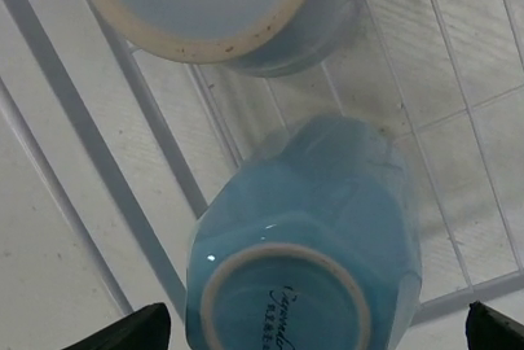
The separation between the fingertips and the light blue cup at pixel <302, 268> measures 0.7in.
